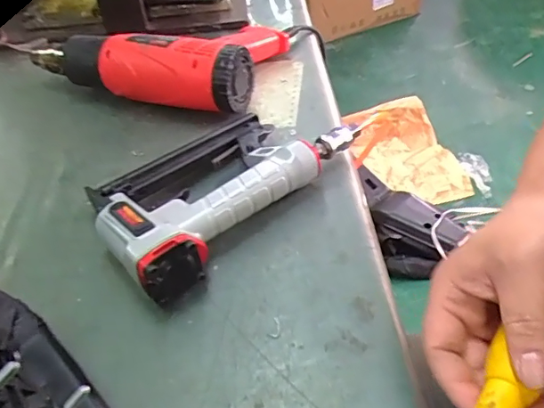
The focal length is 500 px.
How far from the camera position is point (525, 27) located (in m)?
2.202

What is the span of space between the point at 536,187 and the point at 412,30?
2120 millimetres

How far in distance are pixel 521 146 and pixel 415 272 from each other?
0.702m

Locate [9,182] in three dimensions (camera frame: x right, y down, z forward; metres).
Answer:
(-0.245, -0.020, 0.477)

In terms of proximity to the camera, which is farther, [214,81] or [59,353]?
[214,81]

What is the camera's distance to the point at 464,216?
4.558ft

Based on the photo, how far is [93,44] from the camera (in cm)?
54.7

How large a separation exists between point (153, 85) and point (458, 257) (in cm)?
35.9

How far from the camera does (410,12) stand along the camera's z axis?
95.56 inches

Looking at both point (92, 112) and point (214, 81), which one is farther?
point (92, 112)

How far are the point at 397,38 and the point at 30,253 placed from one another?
2099 mm

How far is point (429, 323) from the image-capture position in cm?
30.2

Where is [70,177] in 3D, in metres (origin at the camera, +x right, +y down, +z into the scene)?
(-0.188, -0.025, 0.477)

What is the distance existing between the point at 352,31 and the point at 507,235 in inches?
87.39

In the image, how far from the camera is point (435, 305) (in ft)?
0.998

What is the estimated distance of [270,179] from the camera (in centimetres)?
41.4

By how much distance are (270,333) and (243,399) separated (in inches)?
1.95

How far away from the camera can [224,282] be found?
1.256 feet

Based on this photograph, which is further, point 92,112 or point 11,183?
point 92,112

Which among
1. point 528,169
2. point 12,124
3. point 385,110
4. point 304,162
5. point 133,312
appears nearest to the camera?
point 528,169

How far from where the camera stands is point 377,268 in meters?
0.382

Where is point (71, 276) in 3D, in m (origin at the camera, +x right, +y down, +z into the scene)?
(-0.157, 0.057, 0.400)

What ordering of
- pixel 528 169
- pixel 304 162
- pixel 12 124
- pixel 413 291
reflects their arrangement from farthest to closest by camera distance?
pixel 413 291 → pixel 12 124 → pixel 304 162 → pixel 528 169
